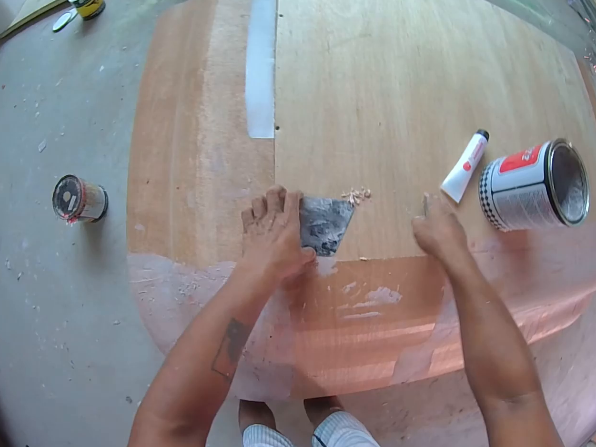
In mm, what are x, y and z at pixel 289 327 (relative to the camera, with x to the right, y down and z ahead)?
(-15, 178, 481)

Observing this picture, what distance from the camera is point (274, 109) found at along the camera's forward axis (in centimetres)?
50.2

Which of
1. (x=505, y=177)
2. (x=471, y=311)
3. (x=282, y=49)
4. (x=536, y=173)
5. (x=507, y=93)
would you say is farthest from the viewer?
(x=507, y=93)

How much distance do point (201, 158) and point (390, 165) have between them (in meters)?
0.342

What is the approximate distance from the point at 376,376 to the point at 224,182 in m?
0.622

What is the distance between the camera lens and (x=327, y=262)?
1.625 feet

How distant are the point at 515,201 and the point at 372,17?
19.93 inches

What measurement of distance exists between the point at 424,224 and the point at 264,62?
41.4cm

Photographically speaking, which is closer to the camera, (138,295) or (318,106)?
(318,106)

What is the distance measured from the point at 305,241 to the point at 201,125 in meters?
0.280

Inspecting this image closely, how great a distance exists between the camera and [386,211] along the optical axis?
51.0 cm

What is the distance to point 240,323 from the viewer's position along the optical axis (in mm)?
306

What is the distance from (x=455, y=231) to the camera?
1.224ft

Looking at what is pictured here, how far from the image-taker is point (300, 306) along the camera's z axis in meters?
0.482

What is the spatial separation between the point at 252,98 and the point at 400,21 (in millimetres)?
411

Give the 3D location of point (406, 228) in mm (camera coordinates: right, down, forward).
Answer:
(197, 8, 509)

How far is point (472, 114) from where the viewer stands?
550mm

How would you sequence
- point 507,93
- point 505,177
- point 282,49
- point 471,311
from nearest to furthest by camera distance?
point 471,311, point 505,177, point 282,49, point 507,93

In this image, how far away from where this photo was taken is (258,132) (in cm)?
49.5

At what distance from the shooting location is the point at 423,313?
1.691 ft

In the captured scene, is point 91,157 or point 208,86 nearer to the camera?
point 208,86

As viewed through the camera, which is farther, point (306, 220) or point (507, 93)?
point (507, 93)

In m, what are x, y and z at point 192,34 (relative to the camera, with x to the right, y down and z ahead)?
(-0.262, -0.457, 0.569)
